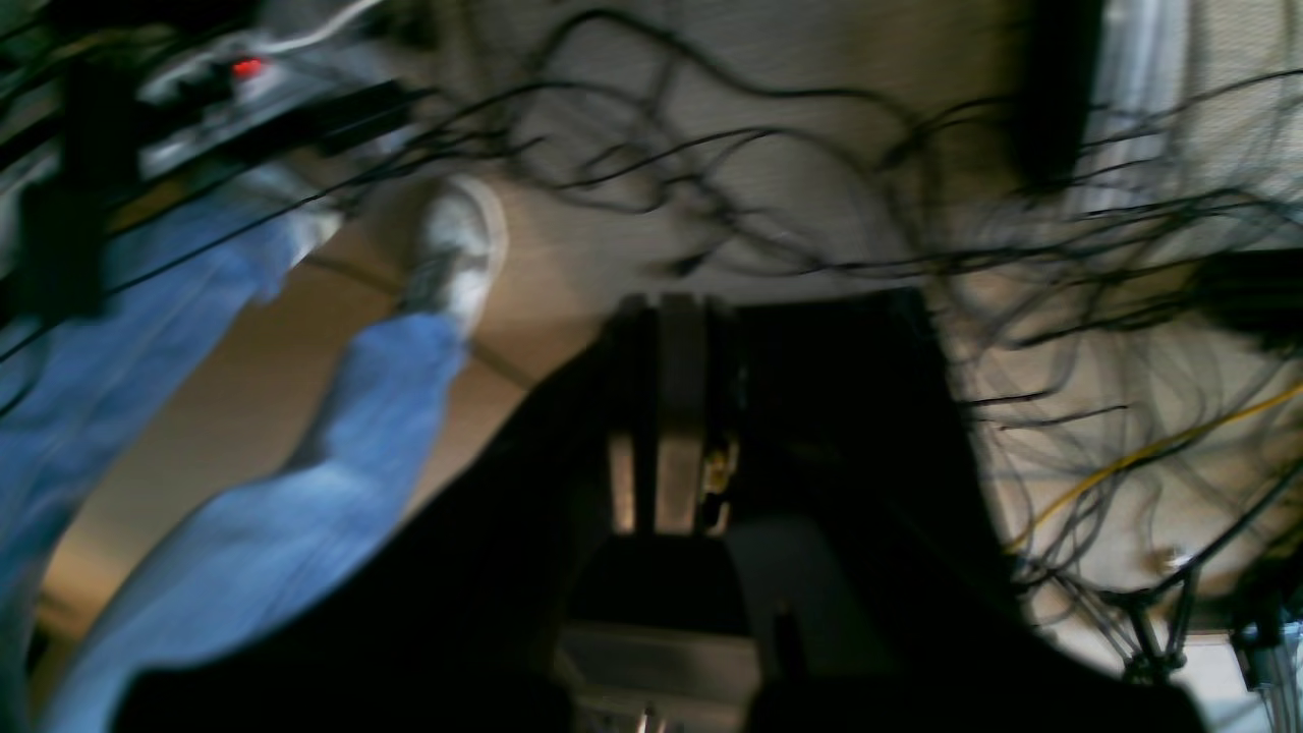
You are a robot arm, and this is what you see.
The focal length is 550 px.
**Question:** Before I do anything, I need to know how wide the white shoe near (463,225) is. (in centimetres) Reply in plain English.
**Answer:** A gripper closing on the white shoe near (463,225) needs an opening of about 11.9 cm.

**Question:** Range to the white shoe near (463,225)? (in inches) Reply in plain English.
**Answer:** From the viewpoint of this photo, the white shoe near (463,225) is 29.4 in away.

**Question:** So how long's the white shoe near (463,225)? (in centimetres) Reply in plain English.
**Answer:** From one end to the other, the white shoe near (463,225) is roughly 18.8 cm.

